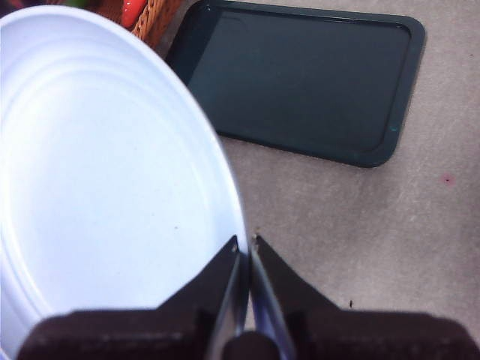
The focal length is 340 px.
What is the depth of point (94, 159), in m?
0.169
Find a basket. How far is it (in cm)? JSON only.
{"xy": [157, 14], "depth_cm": 35.5}
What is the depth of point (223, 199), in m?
0.144
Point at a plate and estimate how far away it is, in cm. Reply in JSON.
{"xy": [118, 194], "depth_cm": 16.8}
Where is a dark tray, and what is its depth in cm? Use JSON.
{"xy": [310, 82], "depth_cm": 34.5}
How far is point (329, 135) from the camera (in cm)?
32.3
